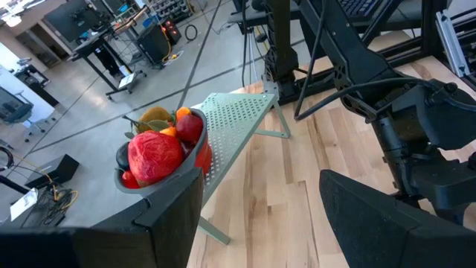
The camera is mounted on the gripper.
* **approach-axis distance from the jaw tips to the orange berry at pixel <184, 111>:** 35.8cm.
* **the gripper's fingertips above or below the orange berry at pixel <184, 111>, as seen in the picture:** Below.
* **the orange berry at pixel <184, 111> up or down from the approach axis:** Down.
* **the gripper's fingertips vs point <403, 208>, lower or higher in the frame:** Higher.
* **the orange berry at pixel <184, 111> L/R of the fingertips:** Left.
